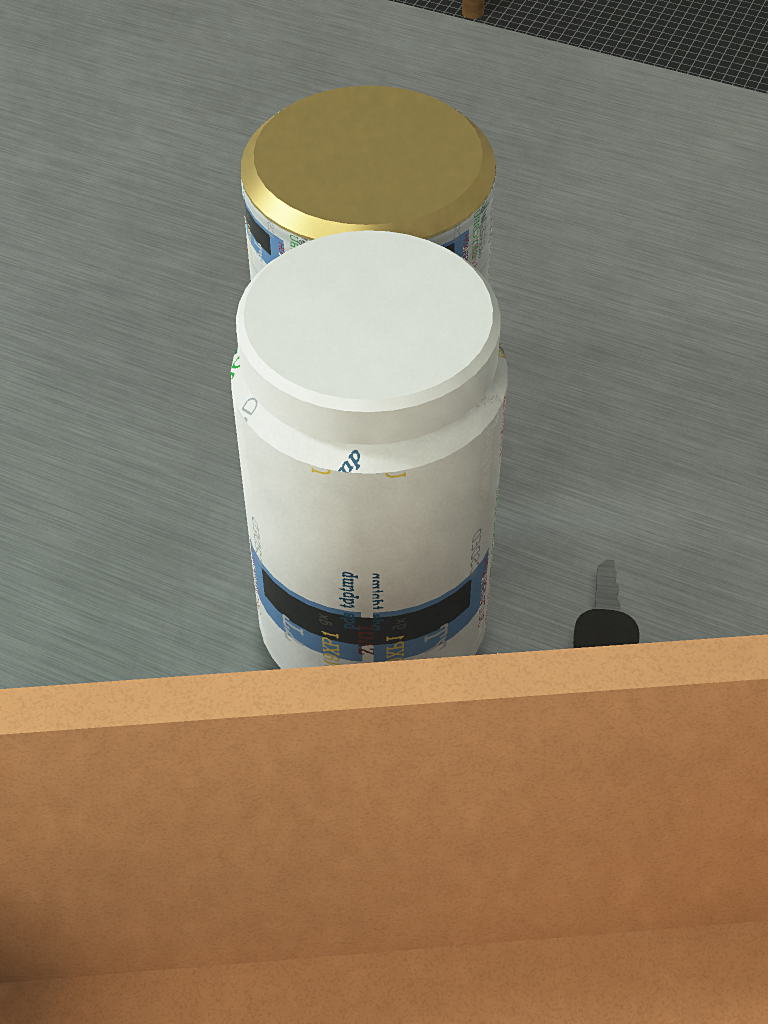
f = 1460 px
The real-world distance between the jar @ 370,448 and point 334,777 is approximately 8.0 cm.
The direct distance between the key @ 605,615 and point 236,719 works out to 18.7 cm.
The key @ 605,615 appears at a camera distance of 44.8 cm.
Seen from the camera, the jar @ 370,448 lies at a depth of 34.5 cm.
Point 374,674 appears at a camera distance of 29.4 cm.
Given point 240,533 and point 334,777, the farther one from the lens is point 240,533.
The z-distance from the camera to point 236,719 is 28.8 cm.
